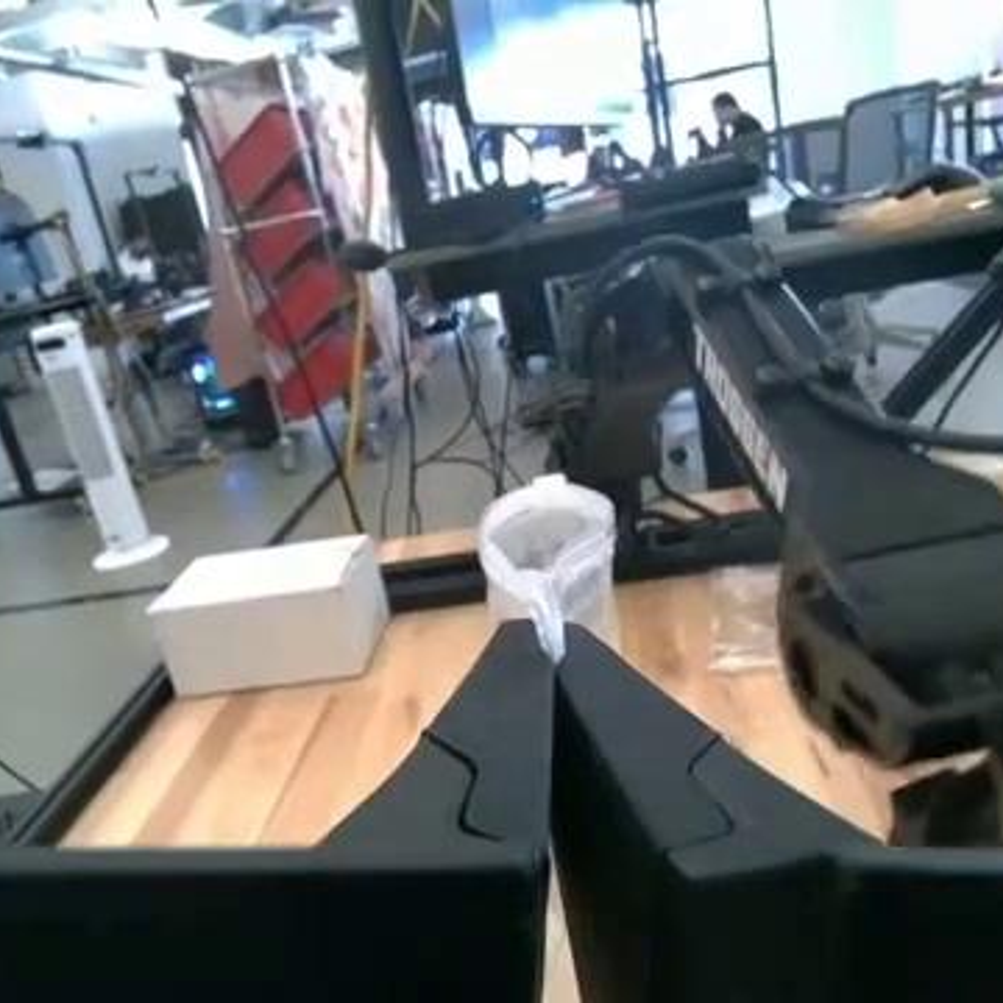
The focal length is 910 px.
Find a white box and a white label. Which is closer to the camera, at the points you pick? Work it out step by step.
White box: pixel (268, 617), depth ≈ 68.1 cm
White label: pixel (725, 391), depth ≈ 32.9 cm
Comparison: 32.9 < 68.1
Closer to the camera: white label
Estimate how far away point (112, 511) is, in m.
3.29
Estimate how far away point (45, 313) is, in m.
3.78
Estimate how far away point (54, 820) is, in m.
0.57
